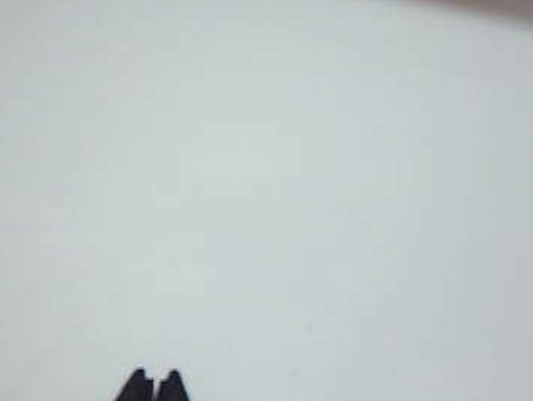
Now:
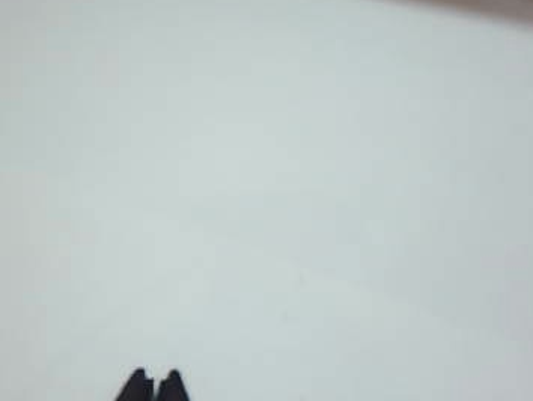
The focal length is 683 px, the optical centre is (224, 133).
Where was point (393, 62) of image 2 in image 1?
[401, 68]
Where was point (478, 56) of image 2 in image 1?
[489, 61]
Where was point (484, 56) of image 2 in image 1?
[496, 61]
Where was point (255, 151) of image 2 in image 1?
[257, 171]
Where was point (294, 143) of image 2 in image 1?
[299, 162]
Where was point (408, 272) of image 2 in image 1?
[425, 312]
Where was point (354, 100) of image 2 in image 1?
[361, 111]
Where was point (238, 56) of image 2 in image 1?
[238, 62]
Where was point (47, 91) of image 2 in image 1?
[35, 102]
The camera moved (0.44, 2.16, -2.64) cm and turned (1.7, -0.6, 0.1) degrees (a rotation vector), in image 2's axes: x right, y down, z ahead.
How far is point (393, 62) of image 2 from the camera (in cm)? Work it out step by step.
Match in image 1: (401, 68)
Lens distortion: small
Without the rotation = (401, 68) rotated by (-1.7, 0.6, -0.1) degrees = (408, 88)
Disparity in y = 88 - 62 = 26 px
Pixels from centre = 88 - 133 = -45 px
Depth = (focal length * move down - pixels from centre * move ahead) / disparity = (683 * 2.16 - (-45) * (-2.64)) / 26 = (1475.28 - 118.8) / 26 = 1356.48 / 26 = 52.2 cm
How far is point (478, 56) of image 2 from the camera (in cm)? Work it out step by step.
Match in image 1: (489, 61)
Lens distortion: small
Without the rotation = (489, 61) rotated by (-1.7, 0.6, -0.1) degrees = (496, 81)
Disparity in y = 81 - 56 = 25 px
Pixels from centre = 81 - 133 = -52 px
Depth = (focal length * move down - pixels from centre * move ahead) / disparity = (683 * 2.16 - (-52) * (-2.64)) / 25 = (1475.28 - 137.28) / 25 = 1338 / 25 = 53.5 cm
